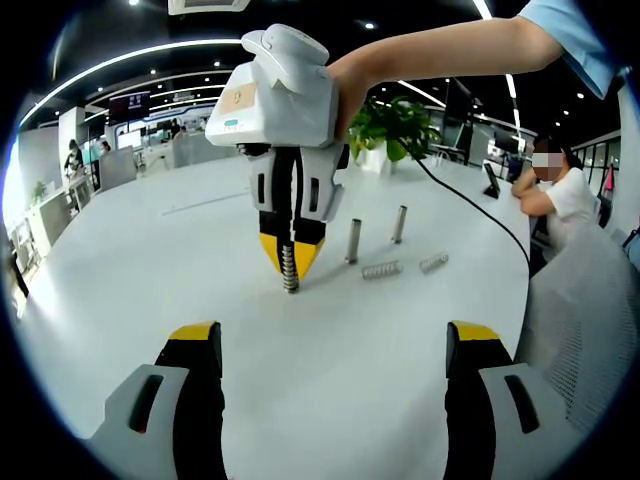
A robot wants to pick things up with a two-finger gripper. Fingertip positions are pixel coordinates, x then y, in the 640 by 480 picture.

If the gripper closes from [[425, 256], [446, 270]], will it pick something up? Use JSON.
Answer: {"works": true}

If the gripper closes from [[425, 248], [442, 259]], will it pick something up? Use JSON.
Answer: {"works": false, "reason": "finger_hits_object"}

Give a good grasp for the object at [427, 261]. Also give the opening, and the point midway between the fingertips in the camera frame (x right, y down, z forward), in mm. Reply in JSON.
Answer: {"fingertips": [[425, 257], [441, 270]], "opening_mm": 33, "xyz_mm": [144, 41, 263]}

